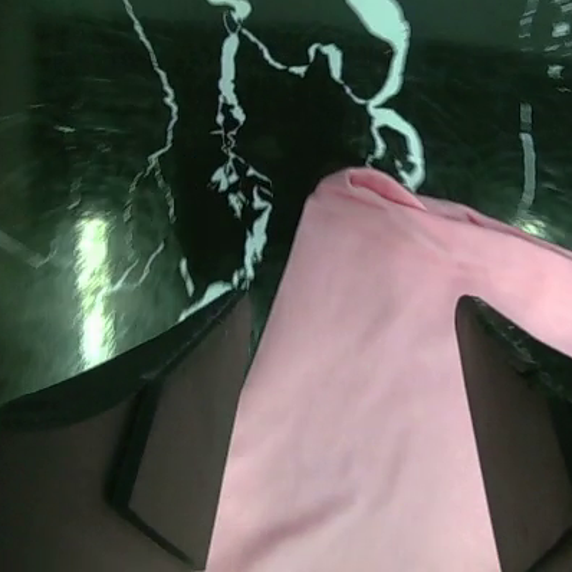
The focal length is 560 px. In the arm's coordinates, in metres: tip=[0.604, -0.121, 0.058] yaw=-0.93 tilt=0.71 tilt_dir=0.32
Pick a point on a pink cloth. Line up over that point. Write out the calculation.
Pink cloth: pixel (352, 464)
Spot straight below the gripper: (323, 268)
Offset right in the image ≈ 0.011 m
Offset up in the image ≈ -0.076 m
Image right, in the arm's axes = (cos(yaw), sin(yaw)) = (cos(-0.93), sin(-0.93)) = (0.598, -0.802)
Image up, in the arm's axes = (-sin(yaw), cos(yaw)) = (0.802, 0.598)
Move = offset right * image right + offset up * image up = 0.011 * (0.598, -0.802) + (-0.076) * (0.802, 0.598) = (-0.054, -0.054) m
Target = tip + move = (0.604, -0.121) + (-0.054, -0.054) = (0.550, -0.175) m
Distance to move = sqrt((-0.054)^2 + (-0.054)^2) = 0.076 m
Lined up already (within 0.02 m)? 0.076 >= 0.02, so no
